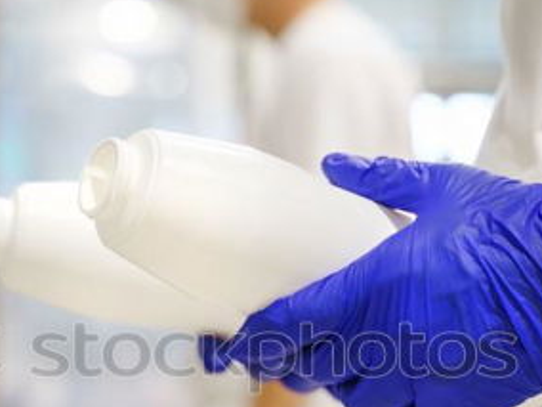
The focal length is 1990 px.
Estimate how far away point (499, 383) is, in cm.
106.0
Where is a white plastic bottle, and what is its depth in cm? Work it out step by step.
Location: (224, 218)
Edges: (83, 188), (392, 234)
Apparent span = √((392 - 83)² + (234 - 188)²) = 312 px
Physical span ≈ 16.9 cm
Depth = focal length × physical span / apparent span = 1990 × 16.9 / 312 = 107.8 cm
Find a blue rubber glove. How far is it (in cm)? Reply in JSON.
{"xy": [445, 300], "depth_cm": 105.2}
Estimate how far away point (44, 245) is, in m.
1.160
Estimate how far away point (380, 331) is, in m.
1.066
